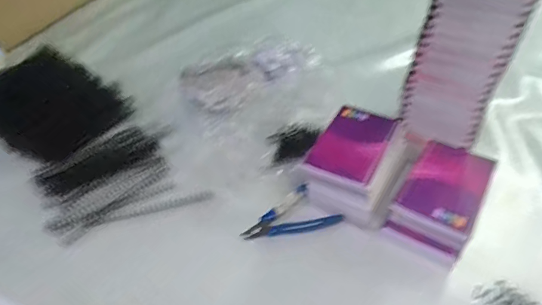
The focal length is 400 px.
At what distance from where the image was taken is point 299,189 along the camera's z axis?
1.651 feet

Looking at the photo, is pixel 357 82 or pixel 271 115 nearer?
pixel 271 115

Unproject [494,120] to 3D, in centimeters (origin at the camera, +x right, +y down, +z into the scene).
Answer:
(35.2, -5.0, 63.1)

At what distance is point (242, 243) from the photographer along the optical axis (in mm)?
466

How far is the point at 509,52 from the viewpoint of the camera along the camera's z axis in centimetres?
42.5

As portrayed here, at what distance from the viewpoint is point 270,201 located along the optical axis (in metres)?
0.498

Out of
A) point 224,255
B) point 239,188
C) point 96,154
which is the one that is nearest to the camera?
point 224,255

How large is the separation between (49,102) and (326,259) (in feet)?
2.251

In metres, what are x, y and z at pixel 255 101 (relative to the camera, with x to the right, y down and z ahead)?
(-0.021, -0.071, 0.562)

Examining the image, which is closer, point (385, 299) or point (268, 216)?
point (385, 299)

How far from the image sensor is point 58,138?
949 millimetres

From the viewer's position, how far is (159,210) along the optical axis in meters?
0.503

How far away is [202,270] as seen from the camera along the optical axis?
461 mm

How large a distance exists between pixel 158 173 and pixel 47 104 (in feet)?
1.458

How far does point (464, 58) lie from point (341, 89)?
18.79 inches

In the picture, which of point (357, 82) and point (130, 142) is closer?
point (130, 142)

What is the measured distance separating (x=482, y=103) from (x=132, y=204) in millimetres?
447

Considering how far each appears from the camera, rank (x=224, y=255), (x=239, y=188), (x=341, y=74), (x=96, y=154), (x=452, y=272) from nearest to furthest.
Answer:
(x=452, y=272) < (x=224, y=255) < (x=239, y=188) < (x=96, y=154) < (x=341, y=74)

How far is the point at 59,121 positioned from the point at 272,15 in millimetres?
607

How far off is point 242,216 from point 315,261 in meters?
0.103

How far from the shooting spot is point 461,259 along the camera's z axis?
406 millimetres

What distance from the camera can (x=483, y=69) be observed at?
0.438 metres

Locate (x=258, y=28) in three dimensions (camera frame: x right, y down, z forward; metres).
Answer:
(-0.035, -0.342, 1.105)
